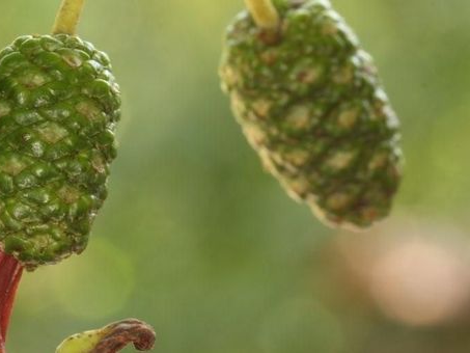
Looking at this photo, what's the depth of the green alder cone near (44, 146) in millimetres?
=> 119 mm
